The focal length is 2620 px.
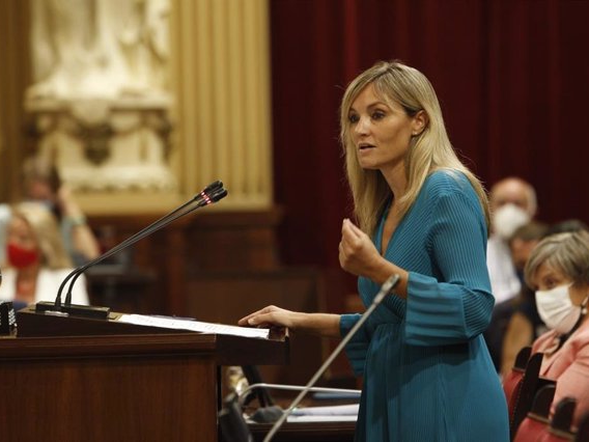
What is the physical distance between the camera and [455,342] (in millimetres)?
5770

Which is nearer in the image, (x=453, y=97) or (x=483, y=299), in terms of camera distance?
(x=483, y=299)

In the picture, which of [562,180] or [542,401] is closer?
[542,401]

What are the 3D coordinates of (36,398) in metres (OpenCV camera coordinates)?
(-0.55, 0.38, 5.63)

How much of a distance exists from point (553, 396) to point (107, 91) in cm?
814

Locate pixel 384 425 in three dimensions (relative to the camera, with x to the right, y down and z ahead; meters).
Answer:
(0.21, 0.47, 6.00)

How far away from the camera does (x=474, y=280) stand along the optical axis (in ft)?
18.8

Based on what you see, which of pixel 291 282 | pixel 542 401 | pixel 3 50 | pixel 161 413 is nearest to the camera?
pixel 161 413

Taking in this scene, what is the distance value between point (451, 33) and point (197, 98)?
1925 millimetres

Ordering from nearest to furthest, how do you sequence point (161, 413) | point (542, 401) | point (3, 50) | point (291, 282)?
point (161, 413) < point (542, 401) < point (291, 282) < point (3, 50)

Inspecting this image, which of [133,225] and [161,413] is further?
[133,225]

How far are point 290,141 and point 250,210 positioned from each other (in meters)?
1.09

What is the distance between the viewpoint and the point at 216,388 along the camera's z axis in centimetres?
574

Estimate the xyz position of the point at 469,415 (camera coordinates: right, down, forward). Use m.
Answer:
(0.39, 0.43, 5.81)

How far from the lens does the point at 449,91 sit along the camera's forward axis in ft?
55.3

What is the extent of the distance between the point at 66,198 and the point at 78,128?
555mm

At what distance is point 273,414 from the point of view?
719 centimetres

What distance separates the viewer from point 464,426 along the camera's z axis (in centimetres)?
581

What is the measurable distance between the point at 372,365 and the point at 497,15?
36.1 feet

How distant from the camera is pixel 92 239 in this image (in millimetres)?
14396

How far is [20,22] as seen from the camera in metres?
16.5

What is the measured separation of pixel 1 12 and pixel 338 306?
2844 mm

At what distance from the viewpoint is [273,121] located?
16906 millimetres
